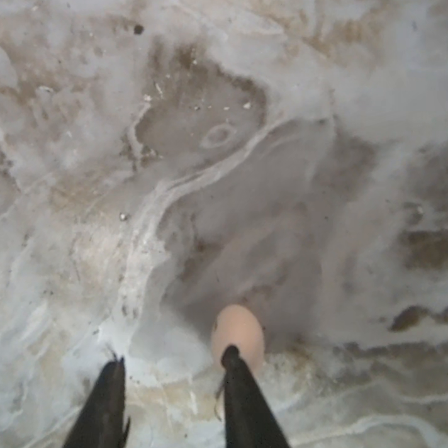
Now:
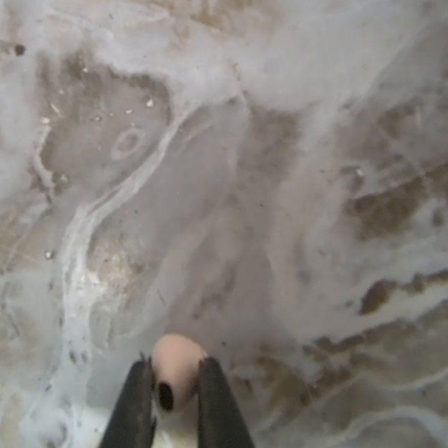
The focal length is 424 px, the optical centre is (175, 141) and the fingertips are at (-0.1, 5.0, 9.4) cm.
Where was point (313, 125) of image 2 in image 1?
[389, 159]
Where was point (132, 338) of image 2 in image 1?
[182, 306]
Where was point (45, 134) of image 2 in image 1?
[144, 110]
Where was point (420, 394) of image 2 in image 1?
[425, 408]
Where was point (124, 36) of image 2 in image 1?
[237, 41]
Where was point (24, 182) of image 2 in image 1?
[115, 148]
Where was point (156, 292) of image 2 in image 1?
[214, 271]
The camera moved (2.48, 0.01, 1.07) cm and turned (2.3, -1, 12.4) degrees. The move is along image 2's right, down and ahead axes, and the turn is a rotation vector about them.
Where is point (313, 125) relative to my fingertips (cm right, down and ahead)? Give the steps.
Same point in image 1: (389, 159)
Lens distortion: small
Corrected for the turn = (389, 159) rotated by (-2.3, 1, -12.4) degrees = (399, 129)
Shift in x = 399 − 313 = 86 px
Pixels from centre = 399 − 175 = 224 px
Depth = (focal length × move right − pixels from centre × move ahead) ÷ shift = (424 × 2.48 − 224 × 1.07) ÷ 86 = (1051.52 − 239.68) ÷ 86 = 811.84 ÷ 86 = 9.4 cm
Right of the camera = (x − centre x) × depth ÷ focal length = (313 − 175) × 9.4 ÷ 424 = 3.1 cm
Down from the camera = (y − centre y) × depth ÷ focal length = (125 − 141) × 9.4 ÷ 424 = -0.4 cm
From the fingertips = (right, down, depth) − fingertips = (3.1, -0.4, 9.4) − (-0.1, 5.0, 9.4) = (3.2, -5.4, 0.0) cm
Between the fingers? no
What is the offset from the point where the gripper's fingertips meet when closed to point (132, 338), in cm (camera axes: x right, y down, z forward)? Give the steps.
Same point in image 1: (182, 306)
Lens distortion: small
Corrected for the turn = (182, 306) rotated by (-2.3, 1, -12.4) degrees = (227, 320)
Shift in x = 227 − 132 = 95 px
Pixels from centre = 227 − 175 = 52 px
Depth = (focal length × move right − pixels from centre × move ahead) ÷ shift = (424 × 2.48 − 52 × 1.07) ÷ 95 = (1051.52 − 55.64) ÷ 95 = 995.88 ÷ 95 = 10.5 cm
Right of the camera ≈ -1.1 cm
Down from the camera ≈ 4.6 cm
From the fingertips = (right, down, depth) − fingertips = (-1.1, 4.6, 10.5) − (-0.1, 5.0, 9.4) = (-1.0, -0.4, 1.1) cm
Between the fingers? maybe
